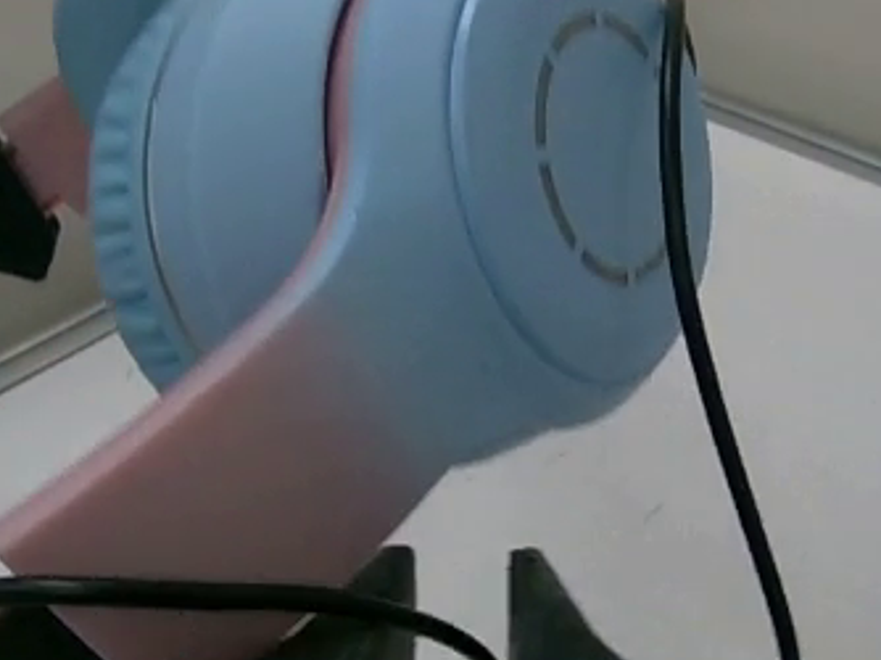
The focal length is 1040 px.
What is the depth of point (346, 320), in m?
0.110
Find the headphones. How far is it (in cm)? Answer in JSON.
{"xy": [360, 62], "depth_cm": 11.4}
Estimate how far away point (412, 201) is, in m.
0.113
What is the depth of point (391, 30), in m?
0.114
